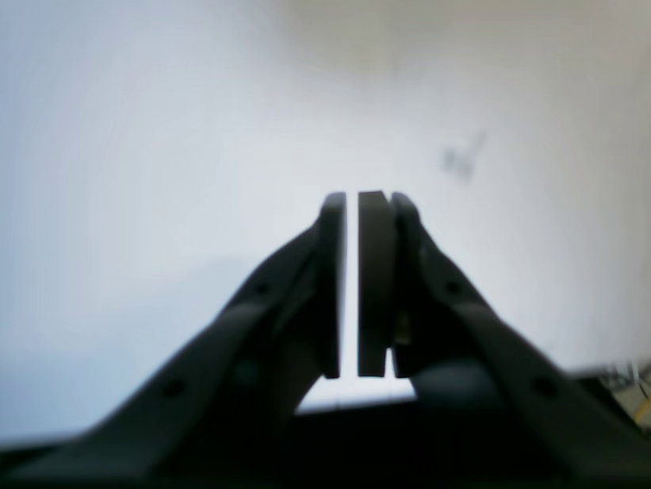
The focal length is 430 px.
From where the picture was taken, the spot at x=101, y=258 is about 20.0 centimeters away.
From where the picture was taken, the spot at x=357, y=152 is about 16.6 centimeters away.
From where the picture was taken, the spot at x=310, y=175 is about 17.2 centimeters away.
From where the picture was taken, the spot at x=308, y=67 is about 16.4 centimeters away.
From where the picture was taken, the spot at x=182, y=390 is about 6.3 centimeters away.
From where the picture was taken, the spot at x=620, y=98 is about 14.2 centimeters away.
